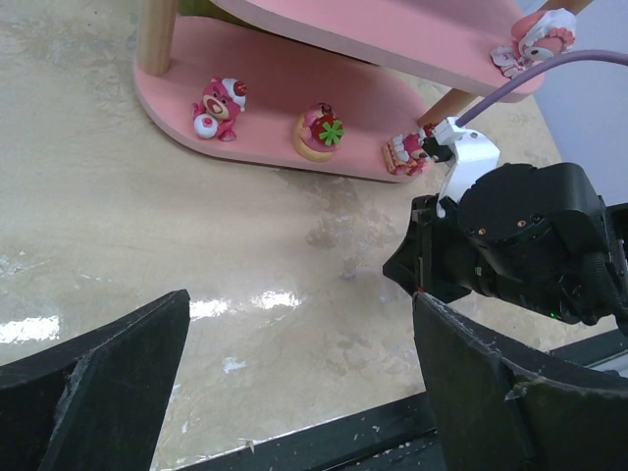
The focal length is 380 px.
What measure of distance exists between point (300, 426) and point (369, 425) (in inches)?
2.92

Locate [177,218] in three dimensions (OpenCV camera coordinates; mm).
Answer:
(-137, -19, 366)

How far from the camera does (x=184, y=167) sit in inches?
15.28

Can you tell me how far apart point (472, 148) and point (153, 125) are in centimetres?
30.8

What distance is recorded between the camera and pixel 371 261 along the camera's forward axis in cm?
45.1

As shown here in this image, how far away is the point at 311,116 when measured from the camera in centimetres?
40.5

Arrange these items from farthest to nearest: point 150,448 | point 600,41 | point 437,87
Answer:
1. point 600,41
2. point 437,87
3. point 150,448

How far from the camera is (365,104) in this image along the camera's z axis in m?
0.505

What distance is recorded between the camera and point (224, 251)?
375mm

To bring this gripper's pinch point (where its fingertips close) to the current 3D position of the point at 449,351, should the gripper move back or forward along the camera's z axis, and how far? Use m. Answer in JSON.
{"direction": "back", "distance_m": 0.041}

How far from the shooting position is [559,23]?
306 millimetres

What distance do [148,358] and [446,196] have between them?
26.8 centimetres

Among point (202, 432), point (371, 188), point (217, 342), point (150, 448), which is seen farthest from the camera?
point (371, 188)

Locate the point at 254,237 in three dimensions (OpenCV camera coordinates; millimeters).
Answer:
(-68, -1, 395)

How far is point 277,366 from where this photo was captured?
14.10 inches

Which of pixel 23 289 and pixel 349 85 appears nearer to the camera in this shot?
pixel 23 289

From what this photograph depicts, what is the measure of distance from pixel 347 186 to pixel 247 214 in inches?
5.45

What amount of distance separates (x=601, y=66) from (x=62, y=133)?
90.8 centimetres

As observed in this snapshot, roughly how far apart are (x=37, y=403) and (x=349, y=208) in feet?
1.349

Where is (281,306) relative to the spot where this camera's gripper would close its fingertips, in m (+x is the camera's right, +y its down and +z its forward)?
(-0.031, 0.043, 0.233)

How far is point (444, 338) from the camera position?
112 mm

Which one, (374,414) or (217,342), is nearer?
(217,342)

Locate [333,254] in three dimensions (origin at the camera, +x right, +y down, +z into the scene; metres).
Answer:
(0.014, 0.018, 0.431)

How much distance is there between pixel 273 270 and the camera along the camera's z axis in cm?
39.1

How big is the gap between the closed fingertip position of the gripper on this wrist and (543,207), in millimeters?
145

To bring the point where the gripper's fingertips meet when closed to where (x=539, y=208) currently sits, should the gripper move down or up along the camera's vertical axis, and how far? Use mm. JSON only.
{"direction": "up", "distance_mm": 41}
